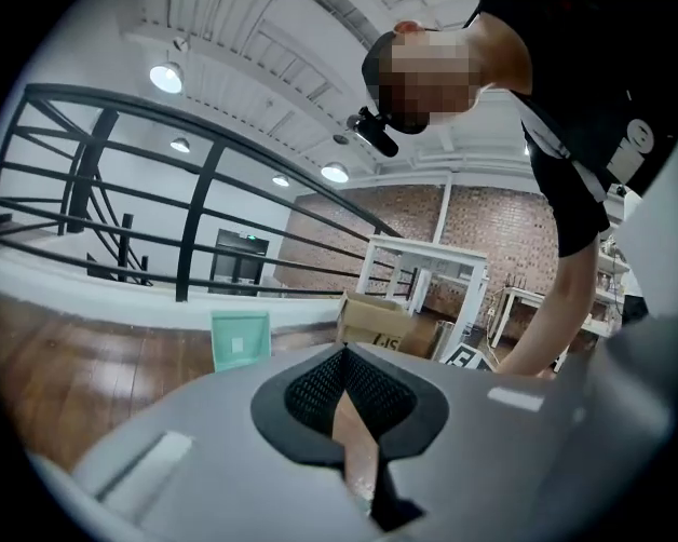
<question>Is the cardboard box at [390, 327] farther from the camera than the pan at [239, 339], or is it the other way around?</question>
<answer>Of the cardboard box at [390, 327] and the pan at [239, 339], the more remote from the camera is the cardboard box.</answer>
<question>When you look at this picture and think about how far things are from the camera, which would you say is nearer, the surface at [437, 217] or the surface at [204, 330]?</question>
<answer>From the camera's viewpoint, the closer of the surface at [437, 217] and the surface at [204, 330] is the surface at [204, 330].</answer>
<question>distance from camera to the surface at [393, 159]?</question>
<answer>The distance between the lens and the surface at [393, 159] is 3184 millimeters.</answer>
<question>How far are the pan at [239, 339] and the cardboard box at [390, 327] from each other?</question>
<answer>The distance separating the pan at [239, 339] and the cardboard box at [390, 327] is roughly 819 millimeters.</answer>
